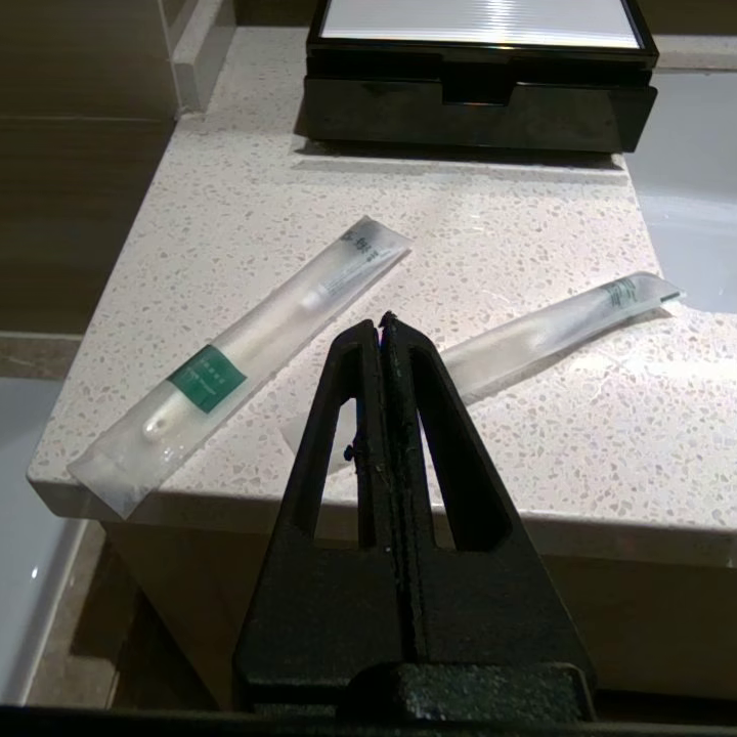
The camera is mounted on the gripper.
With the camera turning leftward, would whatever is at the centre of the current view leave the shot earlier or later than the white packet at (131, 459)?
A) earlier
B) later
A
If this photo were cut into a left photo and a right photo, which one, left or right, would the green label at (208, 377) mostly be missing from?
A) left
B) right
B
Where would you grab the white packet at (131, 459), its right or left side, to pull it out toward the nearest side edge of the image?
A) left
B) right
A
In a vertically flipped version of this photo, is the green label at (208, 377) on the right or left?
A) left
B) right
A
